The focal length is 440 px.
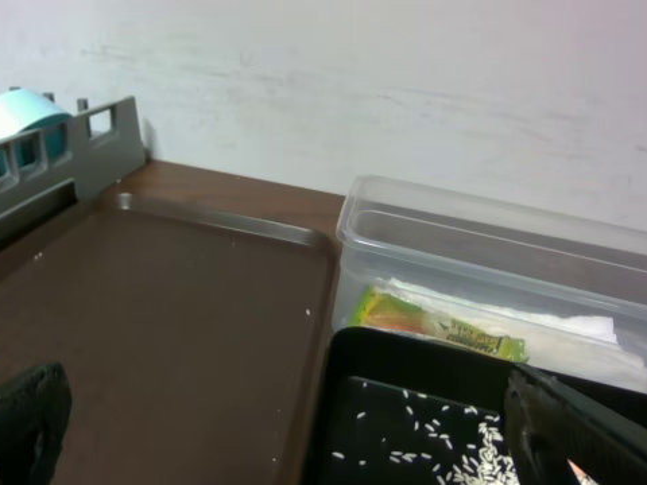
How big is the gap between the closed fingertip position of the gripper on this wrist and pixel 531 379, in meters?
0.052

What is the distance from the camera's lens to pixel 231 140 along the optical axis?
611mm

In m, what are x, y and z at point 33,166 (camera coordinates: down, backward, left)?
(-0.078, -0.415, 0.296)

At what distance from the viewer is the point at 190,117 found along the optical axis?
1.979ft

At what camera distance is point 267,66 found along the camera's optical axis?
1.829ft

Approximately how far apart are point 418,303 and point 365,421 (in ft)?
0.408

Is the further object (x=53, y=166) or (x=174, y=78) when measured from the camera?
(x=174, y=78)

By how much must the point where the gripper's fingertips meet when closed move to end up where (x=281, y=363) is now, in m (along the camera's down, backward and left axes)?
(0.056, -0.232, 0.022)

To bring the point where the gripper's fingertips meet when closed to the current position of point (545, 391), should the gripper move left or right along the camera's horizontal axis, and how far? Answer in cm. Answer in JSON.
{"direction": "right", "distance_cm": 5.1}

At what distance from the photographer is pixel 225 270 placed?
1.379 ft

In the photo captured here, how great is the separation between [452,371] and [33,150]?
0.434 meters

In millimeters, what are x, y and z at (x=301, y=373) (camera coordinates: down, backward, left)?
(96, -320, 17)

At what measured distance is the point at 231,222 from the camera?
1.614 feet

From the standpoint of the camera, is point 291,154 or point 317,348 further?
point 291,154

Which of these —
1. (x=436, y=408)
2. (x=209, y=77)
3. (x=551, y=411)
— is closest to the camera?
(x=551, y=411)

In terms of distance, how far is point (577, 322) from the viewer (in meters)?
0.408

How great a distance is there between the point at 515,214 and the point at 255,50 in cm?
36.8

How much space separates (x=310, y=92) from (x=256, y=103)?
0.075m

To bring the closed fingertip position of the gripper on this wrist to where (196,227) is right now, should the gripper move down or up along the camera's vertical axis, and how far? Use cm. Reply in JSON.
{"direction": "up", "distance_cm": 5.2}

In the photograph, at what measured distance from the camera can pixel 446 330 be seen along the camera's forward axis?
0.356 metres

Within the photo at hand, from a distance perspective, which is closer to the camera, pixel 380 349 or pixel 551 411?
pixel 551 411

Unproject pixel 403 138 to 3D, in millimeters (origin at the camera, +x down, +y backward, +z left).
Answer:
(-135, -578, -102)

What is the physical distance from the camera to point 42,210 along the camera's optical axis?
436 millimetres

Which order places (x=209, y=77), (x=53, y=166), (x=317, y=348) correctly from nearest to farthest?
1. (x=317, y=348)
2. (x=53, y=166)
3. (x=209, y=77)

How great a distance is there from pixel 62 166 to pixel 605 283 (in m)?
0.555

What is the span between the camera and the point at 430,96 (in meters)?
0.549

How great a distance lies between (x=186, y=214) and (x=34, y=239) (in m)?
0.159
